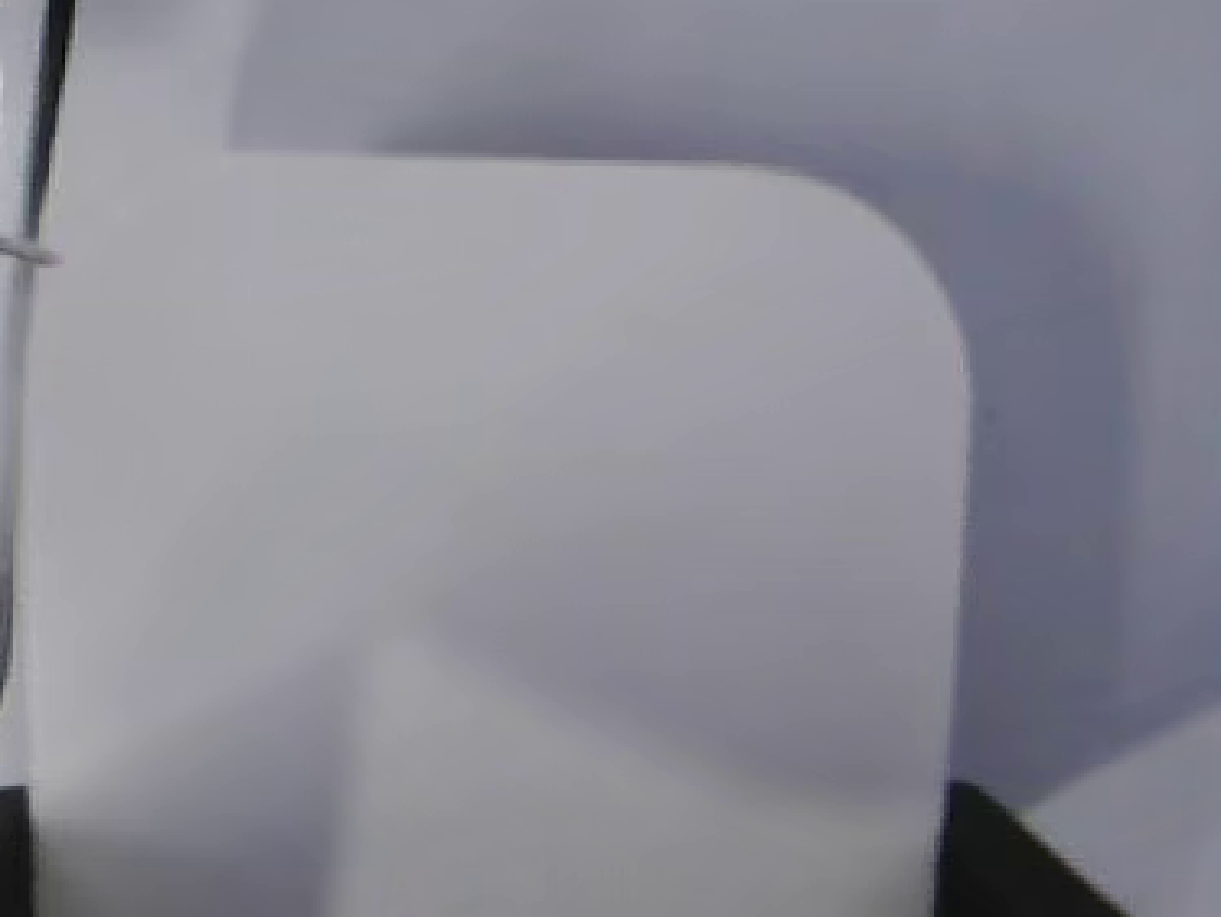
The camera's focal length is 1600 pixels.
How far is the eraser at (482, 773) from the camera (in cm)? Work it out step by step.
Actual span ≈ 6.3 cm
Edges: (31, 773), (945, 773)
Span in pixels = 945 − 31 = 914 px
Depth = focal length × actual span ÷ span in pixels = 1600 × 6.3 ÷ 914 = 11.0 cm
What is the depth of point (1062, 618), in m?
0.135
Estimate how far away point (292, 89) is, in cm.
13.8
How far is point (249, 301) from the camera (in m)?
0.106
